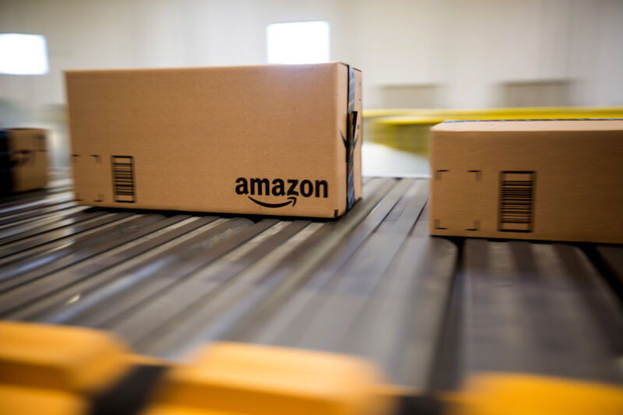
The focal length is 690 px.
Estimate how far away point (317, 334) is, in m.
0.629
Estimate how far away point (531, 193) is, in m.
0.845
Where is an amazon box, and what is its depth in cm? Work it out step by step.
Location: (217, 138)
Opposite edges: (72, 135), (360, 140)
Size in pixels = √((360 − 72)² + (140 − 135)²) = 288 px
Actual size ≈ 41.0 cm
Distance from the camera = focal length × actual size / size in pixels = 690 × 41.0 / 288 = 98.2 cm
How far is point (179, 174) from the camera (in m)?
1.006
